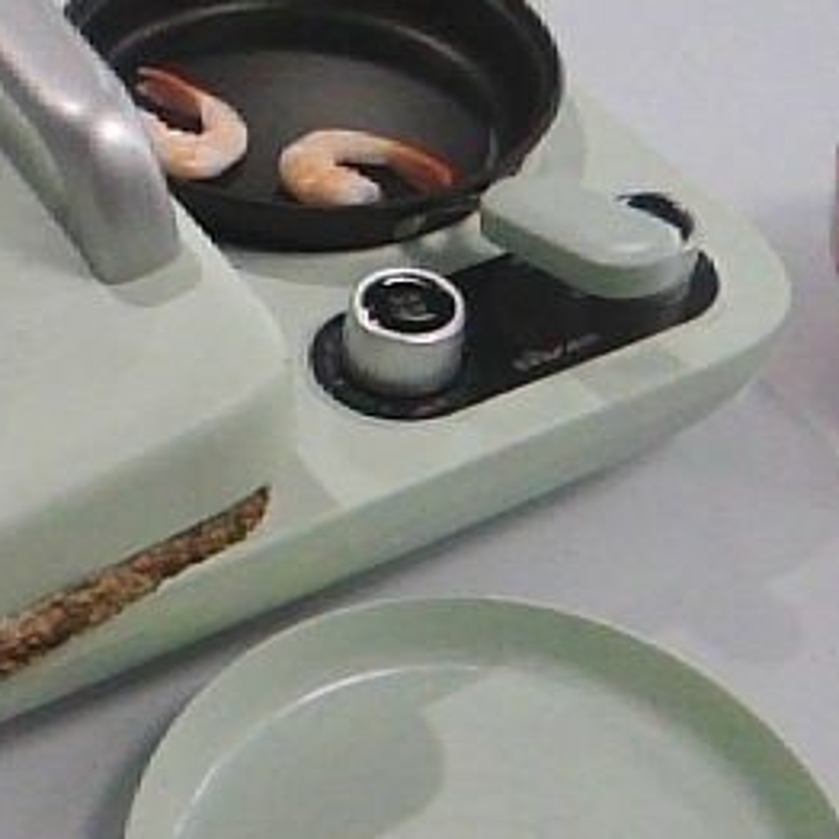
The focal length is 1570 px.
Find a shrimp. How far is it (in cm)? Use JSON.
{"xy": [325, 177], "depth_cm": 49.4}
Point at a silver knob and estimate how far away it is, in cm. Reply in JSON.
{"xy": [401, 331], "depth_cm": 43.0}
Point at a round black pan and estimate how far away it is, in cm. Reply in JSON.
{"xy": [318, 27], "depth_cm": 56.4}
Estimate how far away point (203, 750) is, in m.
0.419
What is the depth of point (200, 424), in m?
0.365
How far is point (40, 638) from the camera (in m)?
0.373
